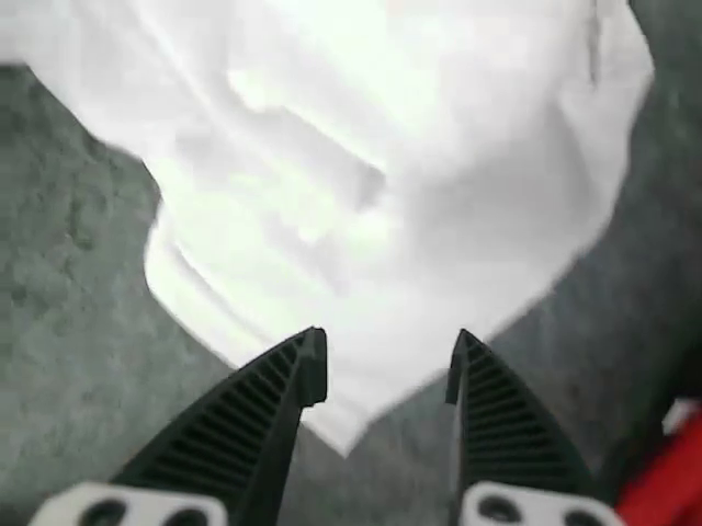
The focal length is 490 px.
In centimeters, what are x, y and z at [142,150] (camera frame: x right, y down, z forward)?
(-7.3, -3.8, 16.5)

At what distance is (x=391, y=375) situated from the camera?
200 mm

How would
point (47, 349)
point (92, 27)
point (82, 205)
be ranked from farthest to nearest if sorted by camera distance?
point (47, 349), point (82, 205), point (92, 27)

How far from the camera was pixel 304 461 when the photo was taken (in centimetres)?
21.7

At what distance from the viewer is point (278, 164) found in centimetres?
16.7

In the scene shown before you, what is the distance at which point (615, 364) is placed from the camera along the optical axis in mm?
198

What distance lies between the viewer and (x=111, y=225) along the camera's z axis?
6.90 inches

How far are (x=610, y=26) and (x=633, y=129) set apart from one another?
34 millimetres

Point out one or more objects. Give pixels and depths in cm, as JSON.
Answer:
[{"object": "white shirt", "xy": [362, 164], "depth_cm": 16.7}]

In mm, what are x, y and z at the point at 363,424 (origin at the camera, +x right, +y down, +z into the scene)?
(1, 68, 209)

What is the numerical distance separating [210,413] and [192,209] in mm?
97

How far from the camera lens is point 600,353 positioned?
7.73 inches

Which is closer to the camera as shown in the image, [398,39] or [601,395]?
[398,39]

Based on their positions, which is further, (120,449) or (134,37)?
(120,449)

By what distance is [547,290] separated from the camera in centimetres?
18.6

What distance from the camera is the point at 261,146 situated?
0.542 feet

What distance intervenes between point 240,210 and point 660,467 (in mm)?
181

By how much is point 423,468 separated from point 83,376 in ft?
0.48
